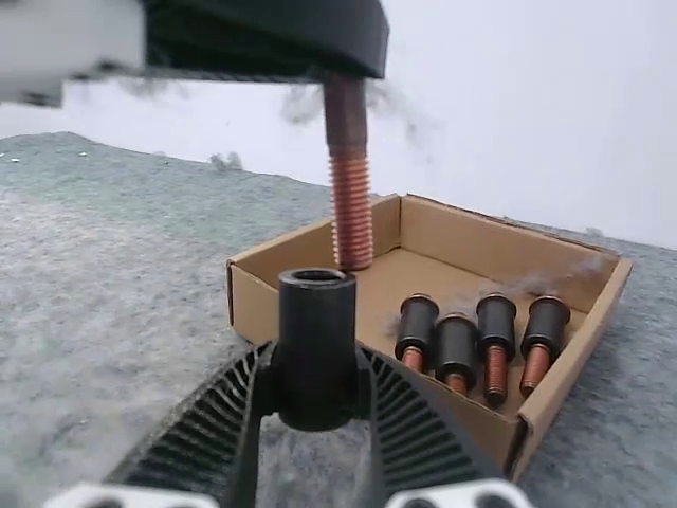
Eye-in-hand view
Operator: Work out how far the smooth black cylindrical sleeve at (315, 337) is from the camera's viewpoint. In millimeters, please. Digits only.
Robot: 108
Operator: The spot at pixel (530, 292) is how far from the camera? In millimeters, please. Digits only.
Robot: 286
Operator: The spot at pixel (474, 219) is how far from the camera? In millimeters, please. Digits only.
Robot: 303
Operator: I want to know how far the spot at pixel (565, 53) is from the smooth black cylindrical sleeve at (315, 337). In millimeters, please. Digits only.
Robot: 335
